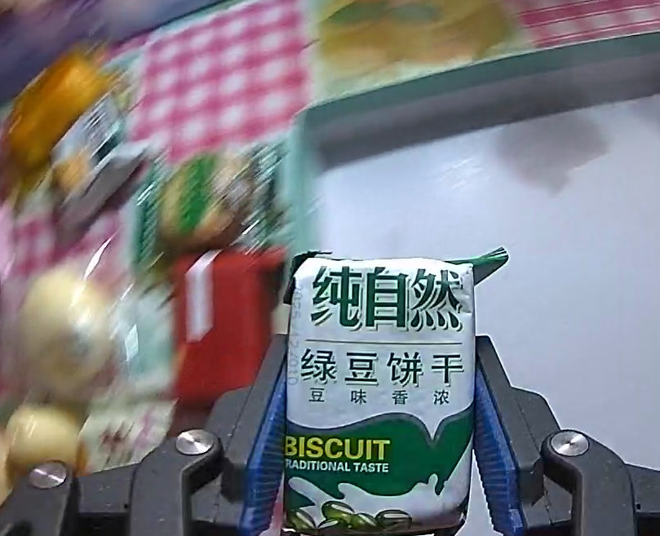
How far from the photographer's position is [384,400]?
9.9 cm

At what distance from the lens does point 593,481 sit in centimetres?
6.6

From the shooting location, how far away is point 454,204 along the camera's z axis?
21.7 centimetres

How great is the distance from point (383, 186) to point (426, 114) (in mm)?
41

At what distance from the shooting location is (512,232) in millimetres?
205

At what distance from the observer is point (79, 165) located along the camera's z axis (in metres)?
0.271

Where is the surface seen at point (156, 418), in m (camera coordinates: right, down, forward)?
(-0.080, 0.070, 0.213)

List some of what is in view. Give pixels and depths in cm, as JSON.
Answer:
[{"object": "green packet", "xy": [204, 205], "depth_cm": 23.7}, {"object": "red box", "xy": [220, 327], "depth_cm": 20.8}, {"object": "orange packet", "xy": [57, 107], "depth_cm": 29.3}]

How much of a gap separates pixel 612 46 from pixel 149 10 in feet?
1.029

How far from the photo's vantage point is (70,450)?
219 mm

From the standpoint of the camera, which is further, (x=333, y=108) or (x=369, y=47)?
(x=369, y=47)

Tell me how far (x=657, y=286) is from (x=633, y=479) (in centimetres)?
13.8

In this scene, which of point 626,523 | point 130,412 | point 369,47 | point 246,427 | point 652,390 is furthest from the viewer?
point 369,47

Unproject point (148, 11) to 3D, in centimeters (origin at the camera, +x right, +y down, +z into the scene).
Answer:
(-14.1, -18.7, 32.4)

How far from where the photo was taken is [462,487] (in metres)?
0.095

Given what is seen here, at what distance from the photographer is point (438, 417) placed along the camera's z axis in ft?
0.319

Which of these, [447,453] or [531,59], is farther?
[531,59]

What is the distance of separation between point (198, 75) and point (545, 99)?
0.215m
